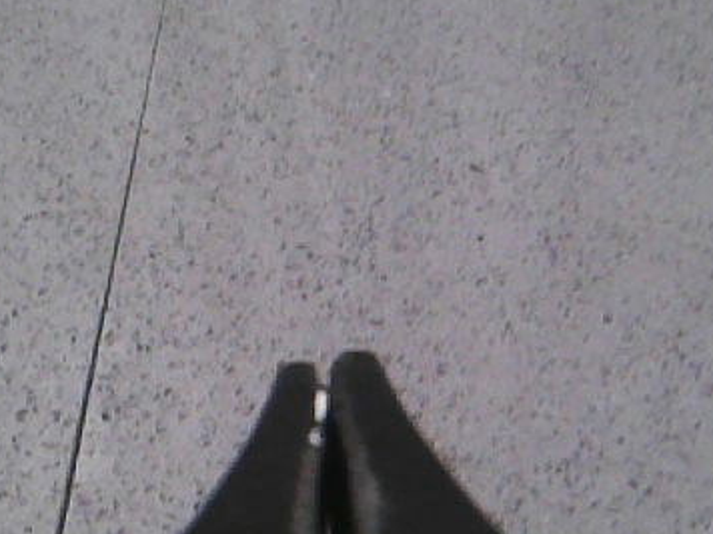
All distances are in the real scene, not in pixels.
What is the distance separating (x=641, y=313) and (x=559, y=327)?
0.027 meters

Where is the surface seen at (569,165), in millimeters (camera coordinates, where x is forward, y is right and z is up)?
(354, 76, 37)

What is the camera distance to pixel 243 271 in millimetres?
319

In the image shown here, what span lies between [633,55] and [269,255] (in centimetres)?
17.8

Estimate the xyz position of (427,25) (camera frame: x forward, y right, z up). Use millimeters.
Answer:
(409, 30, 102)

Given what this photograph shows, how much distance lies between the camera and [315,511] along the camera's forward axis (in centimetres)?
8.5

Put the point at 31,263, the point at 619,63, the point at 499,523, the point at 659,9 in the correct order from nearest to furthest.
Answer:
1. the point at 499,523
2. the point at 31,263
3. the point at 619,63
4. the point at 659,9

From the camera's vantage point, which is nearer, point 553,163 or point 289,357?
point 289,357

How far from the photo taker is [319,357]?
29.9 cm

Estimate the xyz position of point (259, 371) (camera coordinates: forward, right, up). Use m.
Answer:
(0.295, -0.029, -0.030)

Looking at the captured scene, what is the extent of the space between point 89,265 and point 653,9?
0.260m

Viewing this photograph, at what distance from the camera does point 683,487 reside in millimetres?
275

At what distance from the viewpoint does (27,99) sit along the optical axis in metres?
0.374

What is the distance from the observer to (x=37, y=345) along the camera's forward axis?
0.300 metres

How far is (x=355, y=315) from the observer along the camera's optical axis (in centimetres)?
30.9

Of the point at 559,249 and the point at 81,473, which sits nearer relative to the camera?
the point at 81,473

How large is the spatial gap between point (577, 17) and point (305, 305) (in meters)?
0.191

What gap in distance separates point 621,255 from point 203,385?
141 millimetres

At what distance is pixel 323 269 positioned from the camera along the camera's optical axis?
321 mm

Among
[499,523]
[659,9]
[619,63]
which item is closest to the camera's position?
[499,523]

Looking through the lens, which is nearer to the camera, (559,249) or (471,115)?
(559,249)

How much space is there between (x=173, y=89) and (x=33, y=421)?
149 mm

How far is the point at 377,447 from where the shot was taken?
0.304ft
